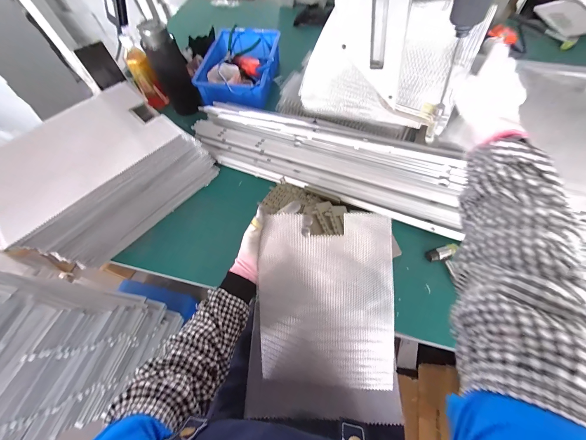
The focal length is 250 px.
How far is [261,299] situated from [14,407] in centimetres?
41.8

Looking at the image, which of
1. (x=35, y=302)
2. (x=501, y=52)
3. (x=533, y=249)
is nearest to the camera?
(x=533, y=249)

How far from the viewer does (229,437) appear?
0.859 ft

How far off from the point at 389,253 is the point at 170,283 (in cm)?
128.9

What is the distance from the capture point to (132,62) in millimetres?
687

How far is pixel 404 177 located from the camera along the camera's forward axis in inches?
21.98

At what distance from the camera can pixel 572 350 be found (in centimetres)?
18.7

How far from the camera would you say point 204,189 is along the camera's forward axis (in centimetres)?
64.3

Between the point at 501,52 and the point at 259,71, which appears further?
the point at 259,71

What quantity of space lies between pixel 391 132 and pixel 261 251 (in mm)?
442

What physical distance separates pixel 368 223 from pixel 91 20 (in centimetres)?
232.1

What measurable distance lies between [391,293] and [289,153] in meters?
0.394

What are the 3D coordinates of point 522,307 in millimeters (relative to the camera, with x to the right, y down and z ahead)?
(197, 75, 214)

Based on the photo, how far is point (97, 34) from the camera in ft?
5.737

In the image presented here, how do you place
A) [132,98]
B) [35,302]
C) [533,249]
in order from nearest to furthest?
1. [533,249]
2. [35,302]
3. [132,98]

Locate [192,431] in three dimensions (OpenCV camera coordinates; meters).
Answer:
(-0.108, 0.229, 0.269)

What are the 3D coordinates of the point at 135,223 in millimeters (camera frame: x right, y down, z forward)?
(-348, 9, 555)

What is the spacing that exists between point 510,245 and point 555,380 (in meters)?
0.115

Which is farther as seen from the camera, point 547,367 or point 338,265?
point 338,265

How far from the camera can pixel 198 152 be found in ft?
1.891

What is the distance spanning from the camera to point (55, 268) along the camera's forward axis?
136.9 cm

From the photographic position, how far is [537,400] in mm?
181

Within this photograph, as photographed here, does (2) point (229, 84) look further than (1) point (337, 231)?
Yes
